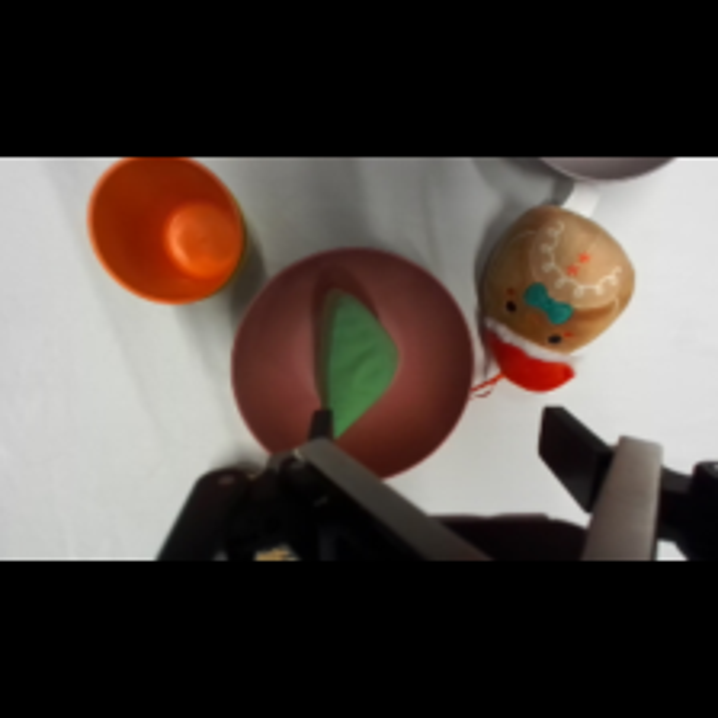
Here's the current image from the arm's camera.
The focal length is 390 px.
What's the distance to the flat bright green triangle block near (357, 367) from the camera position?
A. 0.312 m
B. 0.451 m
A

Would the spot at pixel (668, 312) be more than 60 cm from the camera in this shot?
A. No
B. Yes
A

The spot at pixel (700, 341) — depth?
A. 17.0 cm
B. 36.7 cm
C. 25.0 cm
B

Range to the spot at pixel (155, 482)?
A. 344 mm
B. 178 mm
A

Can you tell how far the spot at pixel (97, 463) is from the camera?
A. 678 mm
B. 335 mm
B

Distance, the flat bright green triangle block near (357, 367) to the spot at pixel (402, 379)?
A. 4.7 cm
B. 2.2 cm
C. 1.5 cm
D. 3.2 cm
A

